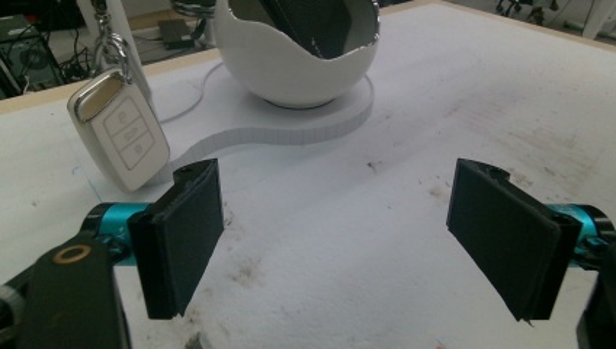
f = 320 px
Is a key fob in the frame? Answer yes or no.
Yes
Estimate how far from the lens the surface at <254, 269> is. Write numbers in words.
Eighteen centimetres
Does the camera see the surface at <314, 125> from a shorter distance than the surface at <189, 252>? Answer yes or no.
No
